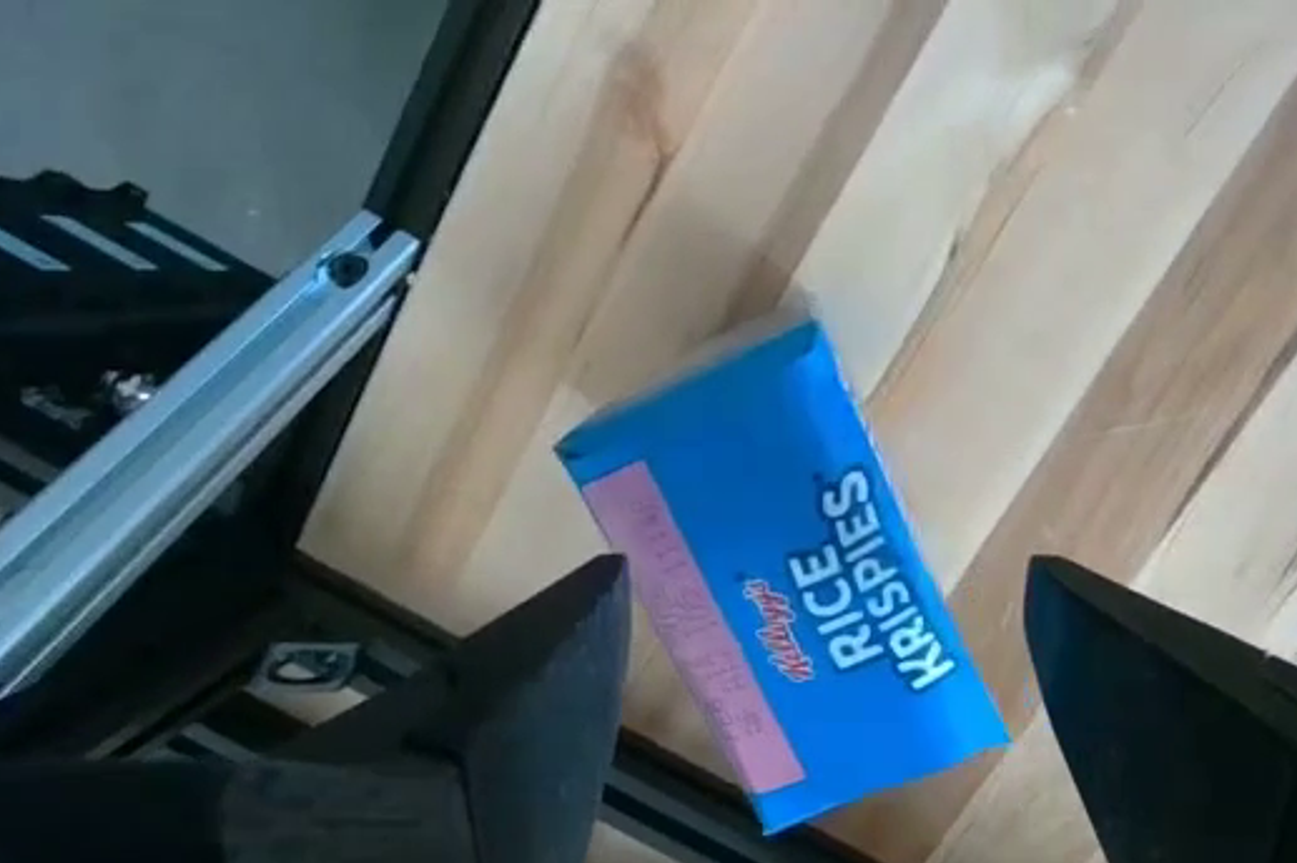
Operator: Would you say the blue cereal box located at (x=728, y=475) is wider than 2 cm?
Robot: yes
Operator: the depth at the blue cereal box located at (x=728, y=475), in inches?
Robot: ~4.4 in
